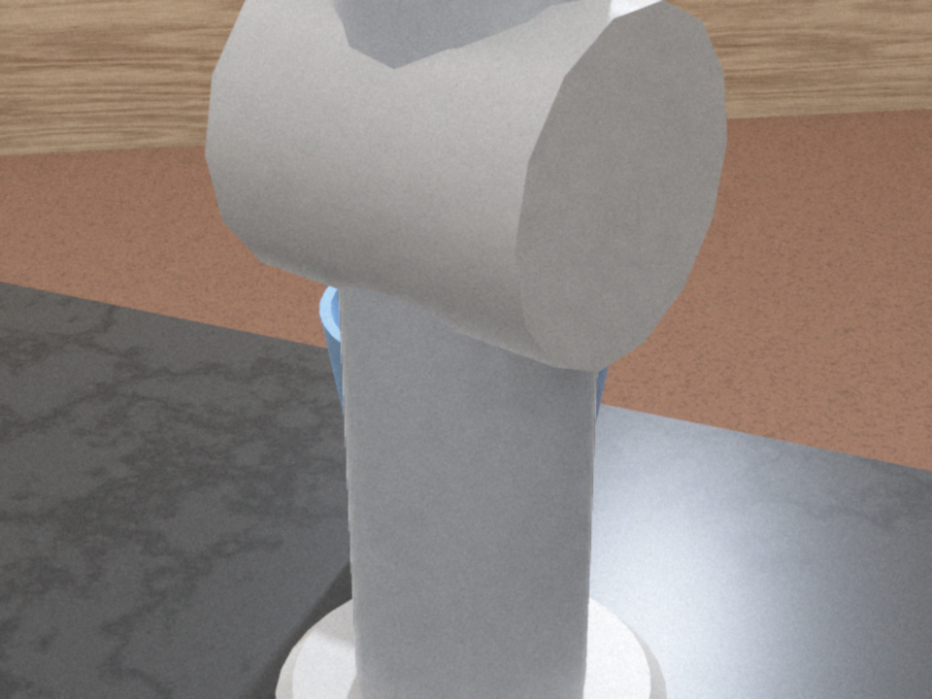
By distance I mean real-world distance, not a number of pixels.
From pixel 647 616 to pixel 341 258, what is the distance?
0.615 feet

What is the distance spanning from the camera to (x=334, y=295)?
0.45 m

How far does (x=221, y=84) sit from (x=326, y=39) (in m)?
0.02

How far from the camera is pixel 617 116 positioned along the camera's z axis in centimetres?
28.1

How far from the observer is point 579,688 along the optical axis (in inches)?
14.11

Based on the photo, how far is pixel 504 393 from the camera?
30.8cm

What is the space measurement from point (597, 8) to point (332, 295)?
18.8 cm

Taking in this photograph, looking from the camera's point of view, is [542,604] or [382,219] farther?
[542,604]

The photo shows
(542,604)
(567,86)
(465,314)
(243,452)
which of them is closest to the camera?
(567,86)

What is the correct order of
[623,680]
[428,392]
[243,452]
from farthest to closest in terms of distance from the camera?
[243,452] → [623,680] → [428,392]

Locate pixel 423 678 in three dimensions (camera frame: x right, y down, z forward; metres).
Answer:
(-0.009, 0.069, 0.341)

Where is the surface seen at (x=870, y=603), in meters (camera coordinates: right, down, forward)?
(0.113, 0.071, 0.451)

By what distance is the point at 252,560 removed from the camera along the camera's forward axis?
0.47 m

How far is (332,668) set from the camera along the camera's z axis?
372 mm

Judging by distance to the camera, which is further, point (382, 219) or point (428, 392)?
point (428, 392)

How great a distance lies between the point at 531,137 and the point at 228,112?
0.223 feet

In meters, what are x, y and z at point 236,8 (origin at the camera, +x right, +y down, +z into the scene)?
(-0.449, -0.668, 3.169)

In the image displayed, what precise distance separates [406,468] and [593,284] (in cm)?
5.7

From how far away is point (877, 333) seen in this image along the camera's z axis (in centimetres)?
252.8

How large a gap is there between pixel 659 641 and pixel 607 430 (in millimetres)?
112

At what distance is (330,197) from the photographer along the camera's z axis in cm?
29.1

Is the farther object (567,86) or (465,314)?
(465,314)

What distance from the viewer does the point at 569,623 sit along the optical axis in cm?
34.6
